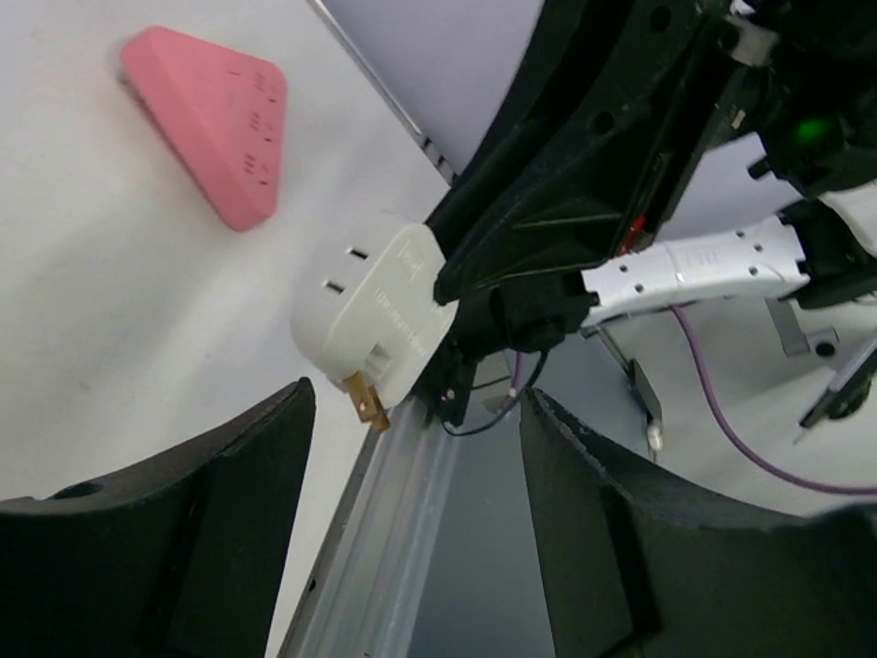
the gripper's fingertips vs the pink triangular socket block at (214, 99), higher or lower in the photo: lower
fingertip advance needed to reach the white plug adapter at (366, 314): 2.3 cm
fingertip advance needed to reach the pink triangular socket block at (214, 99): 26.6 cm
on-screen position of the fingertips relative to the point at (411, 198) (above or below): below
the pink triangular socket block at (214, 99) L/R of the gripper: left
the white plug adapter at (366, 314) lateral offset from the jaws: left: 1.5 cm
